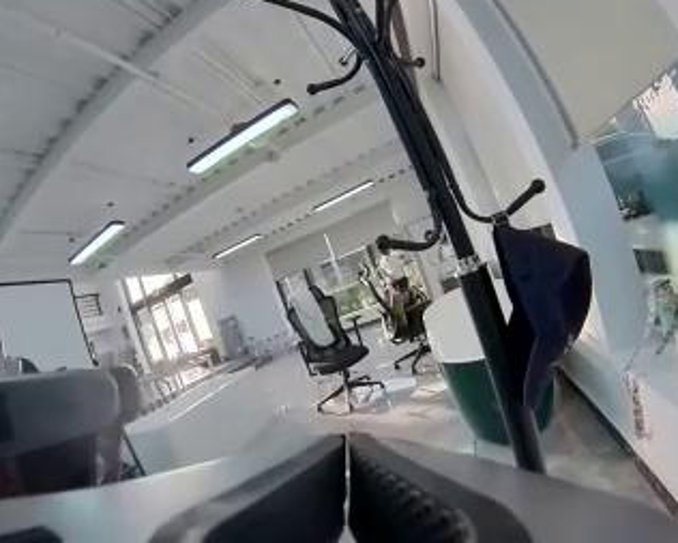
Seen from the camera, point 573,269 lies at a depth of 38.8 centimetres.
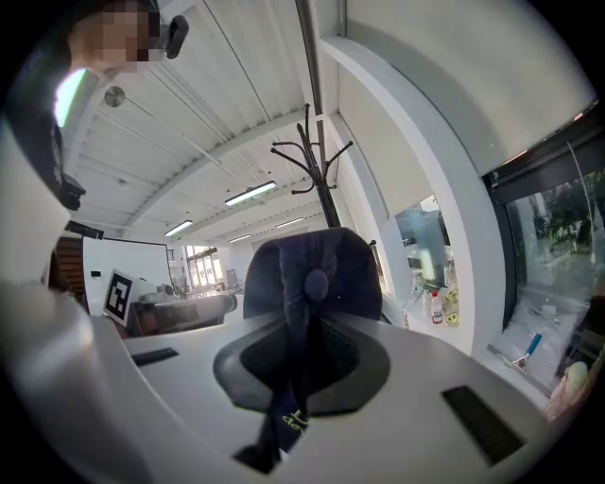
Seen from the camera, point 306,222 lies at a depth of 438.7 centimetres.
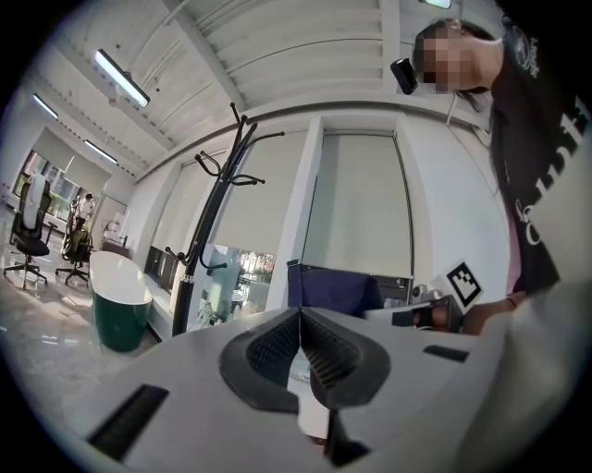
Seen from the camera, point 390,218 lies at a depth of 89.9 centimetres.
